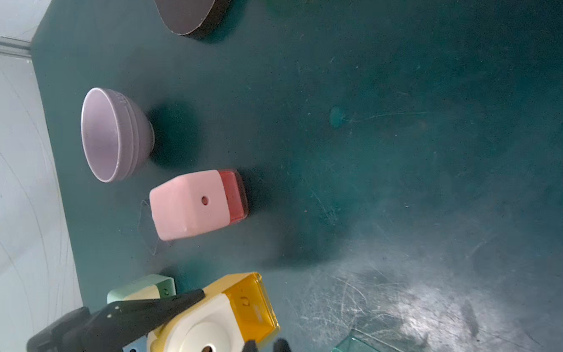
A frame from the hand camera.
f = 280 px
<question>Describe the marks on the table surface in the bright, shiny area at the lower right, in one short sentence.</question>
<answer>The surface is covered in fine, pale scratches.</answer>
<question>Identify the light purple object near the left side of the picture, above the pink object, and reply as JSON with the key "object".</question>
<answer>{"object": "bowl"}</answer>
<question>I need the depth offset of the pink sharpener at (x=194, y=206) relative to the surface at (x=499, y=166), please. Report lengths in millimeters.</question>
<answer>60 millimeters</answer>
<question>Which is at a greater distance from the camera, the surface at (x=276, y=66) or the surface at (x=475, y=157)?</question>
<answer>the surface at (x=276, y=66)</answer>
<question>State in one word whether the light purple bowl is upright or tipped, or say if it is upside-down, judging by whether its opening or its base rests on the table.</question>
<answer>Upright</answer>
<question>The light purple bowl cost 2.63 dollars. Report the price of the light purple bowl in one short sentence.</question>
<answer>The light purple bowl cost 2.63 dollars.</answer>
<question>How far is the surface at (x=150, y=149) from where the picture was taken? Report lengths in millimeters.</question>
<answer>383 millimeters</answer>
